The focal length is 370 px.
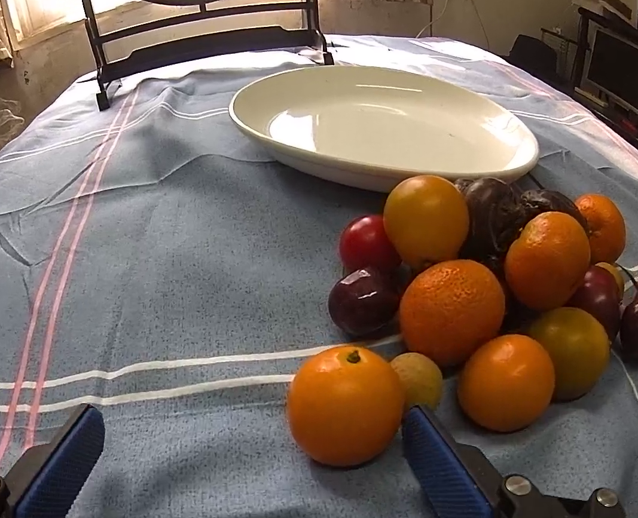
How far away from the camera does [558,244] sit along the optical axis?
12.3cm

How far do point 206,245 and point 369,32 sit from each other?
1.291 m

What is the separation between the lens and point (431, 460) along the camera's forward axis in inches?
3.47

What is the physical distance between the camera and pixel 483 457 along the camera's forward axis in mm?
79

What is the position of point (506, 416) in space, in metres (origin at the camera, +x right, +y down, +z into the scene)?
(0.065, 0.049, 0.104)

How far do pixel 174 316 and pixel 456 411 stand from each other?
12.8 centimetres

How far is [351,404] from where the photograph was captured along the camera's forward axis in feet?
0.316

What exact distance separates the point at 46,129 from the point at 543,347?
1.722 feet

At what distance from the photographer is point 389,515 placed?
3.30 inches

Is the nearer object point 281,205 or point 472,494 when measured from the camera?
point 472,494

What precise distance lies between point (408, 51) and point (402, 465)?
772mm

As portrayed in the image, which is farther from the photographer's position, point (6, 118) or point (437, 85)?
point (6, 118)

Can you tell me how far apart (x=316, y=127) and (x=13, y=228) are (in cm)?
26.2

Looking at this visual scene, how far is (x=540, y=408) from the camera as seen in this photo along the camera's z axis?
0.341 feet

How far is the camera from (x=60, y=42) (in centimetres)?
87.2

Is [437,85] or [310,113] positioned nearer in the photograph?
[310,113]

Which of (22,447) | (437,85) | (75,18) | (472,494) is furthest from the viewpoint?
(75,18)

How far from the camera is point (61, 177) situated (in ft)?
0.874

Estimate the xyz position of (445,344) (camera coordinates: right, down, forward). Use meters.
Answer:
(0.046, 0.029, 0.124)

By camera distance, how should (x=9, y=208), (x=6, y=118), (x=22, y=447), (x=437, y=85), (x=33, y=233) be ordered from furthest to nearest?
(x=6, y=118) → (x=437, y=85) → (x=9, y=208) → (x=33, y=233) → (x=22, y=447)

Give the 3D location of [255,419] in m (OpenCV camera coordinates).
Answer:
(-0.022, 0.057, 0.121)

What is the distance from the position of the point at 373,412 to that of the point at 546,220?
0.340 feet

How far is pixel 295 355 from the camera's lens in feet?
0.483
